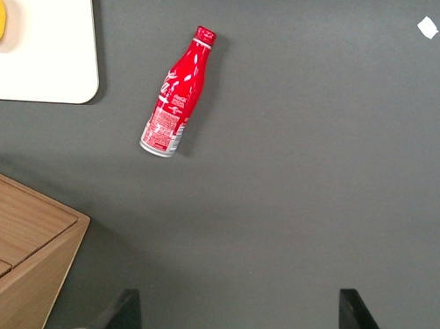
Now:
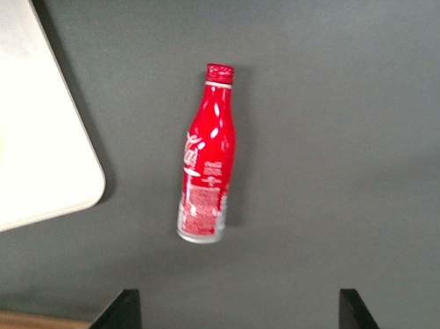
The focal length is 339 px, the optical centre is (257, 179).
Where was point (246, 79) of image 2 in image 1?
[224, 47]
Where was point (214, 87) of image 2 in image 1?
[198, 44]
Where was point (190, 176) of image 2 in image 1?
[161, 101]
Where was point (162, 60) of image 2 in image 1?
[168, 13]
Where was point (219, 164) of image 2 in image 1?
[184, 100]
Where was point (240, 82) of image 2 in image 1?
[219, 48]
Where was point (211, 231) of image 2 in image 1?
[164, 147]
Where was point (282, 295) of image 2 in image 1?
[204, 220]
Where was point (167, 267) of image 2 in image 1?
[124, 170]
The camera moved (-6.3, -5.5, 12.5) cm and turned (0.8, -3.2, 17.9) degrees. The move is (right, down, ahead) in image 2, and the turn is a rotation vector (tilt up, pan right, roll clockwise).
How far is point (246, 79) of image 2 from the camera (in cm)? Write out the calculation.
Match in image 1: (224, 47)
Lens distortion: small
Without the rotation = (224, 47) rotated by (-0.8, 3.2, -17.9) degrees = (205, 67)
Disparity in x = 205 - 246 = -41 px
Pixels from centre = 205 - 257 = -52 px
Depth = (focal length × move right - pixels from centre × move ahead) / disparity = (339 × (-6.3) - (-52) × 12.5) / (-41) = (-2135.7 - (-650)) / (-41) = -1485.7 / (-41) = 36.2 cm
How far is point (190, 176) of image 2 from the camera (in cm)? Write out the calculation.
Match in image 1: (161, 101)
Lens distortion: small
Without the rotation = (161, 101) rotated by (-0.8, 3.2, -17.9) degrees = (163, 137)
Disparity in y = 137 - 176 = -39 px
Pixels from centre = 137 - 179 = -42 px
Depth = (focal length × move down - pixels from centre × move ahead) / disparity = (339 × (-5.5) - (-42) × 12.5) / (-39) = (-1864.5 - (-525)) / (-39) = -1339.5 / (-39) = 34.3 cm
